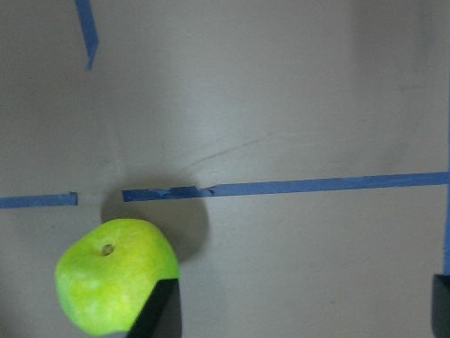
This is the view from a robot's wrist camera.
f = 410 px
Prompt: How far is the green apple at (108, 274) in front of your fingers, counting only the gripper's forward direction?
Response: About 10.1 centimeters.

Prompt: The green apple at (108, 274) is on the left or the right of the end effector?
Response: Left.

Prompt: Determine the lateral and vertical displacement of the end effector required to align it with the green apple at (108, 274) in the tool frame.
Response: 11.8 centimeters to the left, then 4.2 centimeters down.

